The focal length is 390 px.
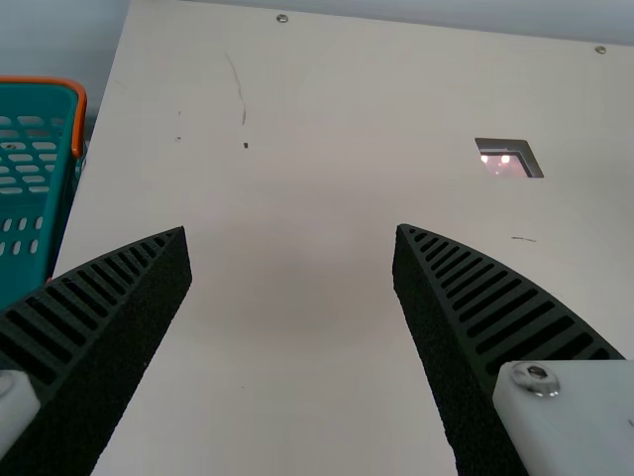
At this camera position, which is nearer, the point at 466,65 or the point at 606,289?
the point at 606,289

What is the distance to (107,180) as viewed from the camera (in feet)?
1.000

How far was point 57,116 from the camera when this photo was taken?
1.390ft

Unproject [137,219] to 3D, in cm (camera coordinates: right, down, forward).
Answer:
(-13.6, -0.9, 29.1)

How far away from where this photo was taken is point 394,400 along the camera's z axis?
251mm

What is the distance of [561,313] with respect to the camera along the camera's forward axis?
0.084 m

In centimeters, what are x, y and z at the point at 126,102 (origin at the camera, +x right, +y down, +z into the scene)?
(-17.5, -11.8, 35.1)

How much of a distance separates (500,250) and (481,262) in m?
0.251

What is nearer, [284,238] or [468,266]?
[468,266]

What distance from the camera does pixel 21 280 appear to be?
357 mm

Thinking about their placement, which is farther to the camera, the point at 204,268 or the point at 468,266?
the point at 204,268

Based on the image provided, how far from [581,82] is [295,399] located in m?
0.520

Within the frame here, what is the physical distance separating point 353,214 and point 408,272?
203 millimetres

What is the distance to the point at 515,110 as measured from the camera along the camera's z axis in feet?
1.427

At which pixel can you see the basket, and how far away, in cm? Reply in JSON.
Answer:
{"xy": [25, 223], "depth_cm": 39.8}

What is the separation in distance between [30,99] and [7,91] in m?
0.021

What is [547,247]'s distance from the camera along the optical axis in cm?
33.6

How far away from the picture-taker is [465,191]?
35.7cm
